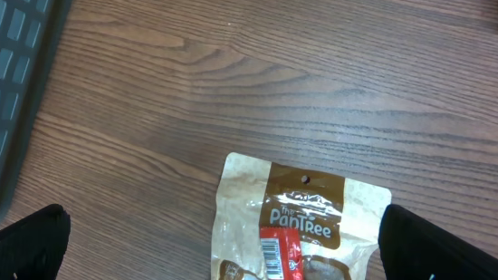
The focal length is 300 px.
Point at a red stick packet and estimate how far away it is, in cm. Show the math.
Location: (279, 238)
Edge pixels: (263, 255), (300, 251)
Apparent size = sqrt((300 - 263)**2 + (255 - 251)**2) = 37 px
Physical size ~ 3.2 cm
Distance = focal length * physical size / apparent size = 300 * 3.2 / 37 = 25.9 cm
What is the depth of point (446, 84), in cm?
27.1
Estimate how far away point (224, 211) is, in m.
0.292
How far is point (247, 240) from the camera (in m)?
0.274
